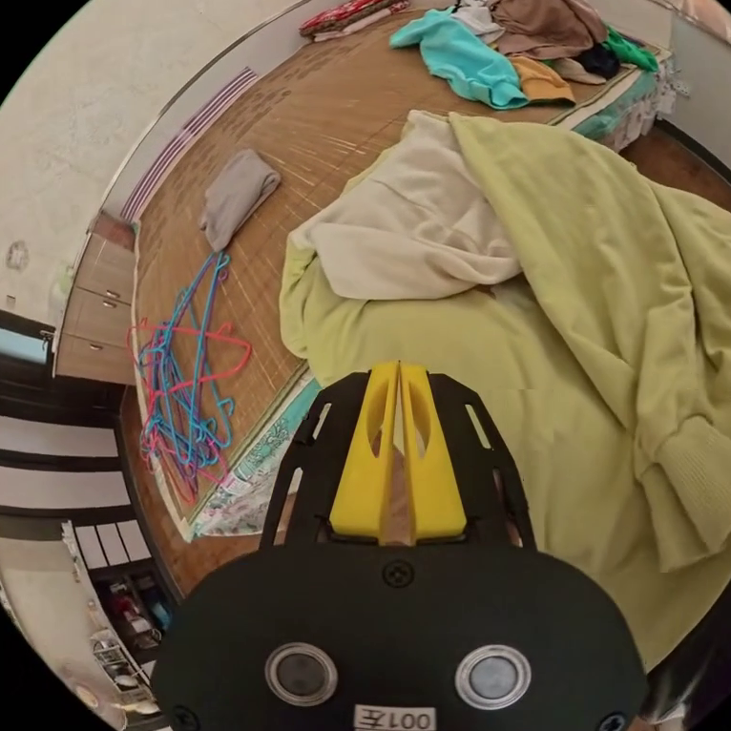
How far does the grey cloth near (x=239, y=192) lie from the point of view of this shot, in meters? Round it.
0.53 meters.
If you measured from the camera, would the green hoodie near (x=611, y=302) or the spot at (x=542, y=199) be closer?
The green hoodie near (x=611, y=302).
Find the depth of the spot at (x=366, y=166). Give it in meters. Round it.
0.41 meters.
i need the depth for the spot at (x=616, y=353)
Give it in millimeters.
172 millimeters.
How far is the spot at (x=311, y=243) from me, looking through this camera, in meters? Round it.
0.34 meters.
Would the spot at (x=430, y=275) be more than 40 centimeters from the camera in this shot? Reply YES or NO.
NO.
